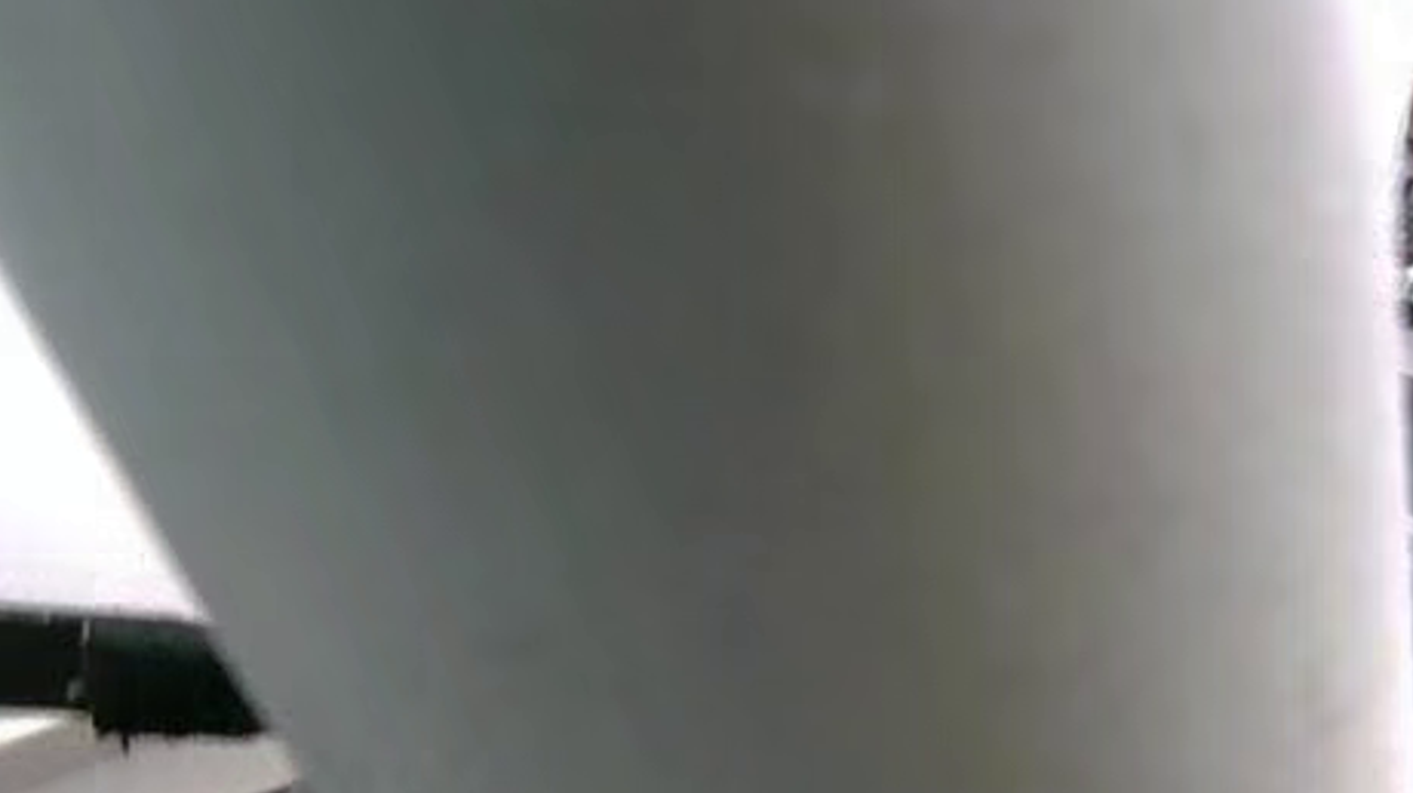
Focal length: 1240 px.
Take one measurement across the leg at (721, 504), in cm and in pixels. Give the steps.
Physical size ≈ 5.6 cm
Endpoints: (139, 504), (1408, 504)
Size in pixels = 1408 − 139 = 1269 px
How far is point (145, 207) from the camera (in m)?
0.044
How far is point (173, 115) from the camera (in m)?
0.041
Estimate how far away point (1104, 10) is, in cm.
4.2
